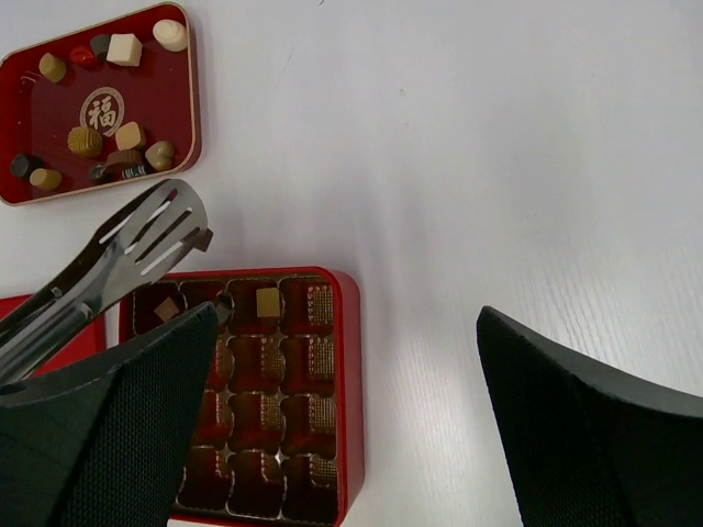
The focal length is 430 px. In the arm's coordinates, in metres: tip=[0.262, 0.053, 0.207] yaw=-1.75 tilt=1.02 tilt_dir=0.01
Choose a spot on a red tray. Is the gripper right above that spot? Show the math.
Red tray: at (155, 93)
Going straight down, the gripper lands at: (420, 314)
Offset right in the image ≈ -0.253 m
Offset up in the image ≈ 0.210 m
Image right, in the arm's axes = (cos(yaw), sin(yaw)) = (cos(-1.75), sin(-1.75)) = (-0.178, -0.984)
Image up, in the arm's axes = (-sin(yaw), cos(yaw)) = (0.984, -0.178)
Move = offset right × image right + offset up × image up = -0.253 × (-0.178, -0.984) + 0.210 × (0.984, -0.178) = (0.252, 0.212) m
Target = tip + move = (0.262, 0.053) + (0.252, 0.212) = (0.514, 0.265) m
Length of the move = √(0.252² + 0.212²) = 0.329 m
Lined up (within 0.02 m)? 0.329 ≥ 0.02, so no
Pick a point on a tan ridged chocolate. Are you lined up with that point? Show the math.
Tan ridged chocolate: at (84, 137)
Going straight down, the gripper lands at: (420, 314)
Offset right in the image ≈ -0.319 m
Offset up in the image ≈ 0.167 m
Image right, in the arm's axes = (cos(yaw), sin(yaw)) = (cos(-1.75), sin(-1.75)) = (-0.178, -0.984)
Image up, in the arm's axes = (-sin(yaw), cos(yaw)) = (0.984, -0.178)
Move = offset right × image right + offset up × image up = -0.319 × (-0.178, -0.984) + 0.167 × (0.984, -0.178) = (0.221, 0.284) m
Target = tip + move = (0.262, 0.053) + (0.221, 0.284) = (0.483, 0.337) m
Length of the move = √(0.221² + 0.284²) = 0.360 m
Lined up (within 0.02 m)? 0.360 ≥ 0.02, so no
